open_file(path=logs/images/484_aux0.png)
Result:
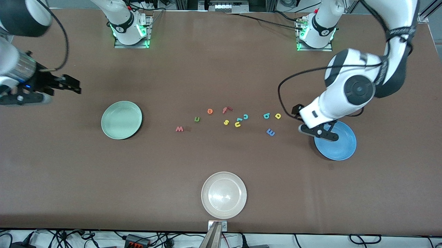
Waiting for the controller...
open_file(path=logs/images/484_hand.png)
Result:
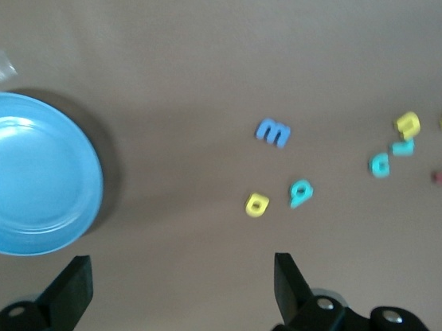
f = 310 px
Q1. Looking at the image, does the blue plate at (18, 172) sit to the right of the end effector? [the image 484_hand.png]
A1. No

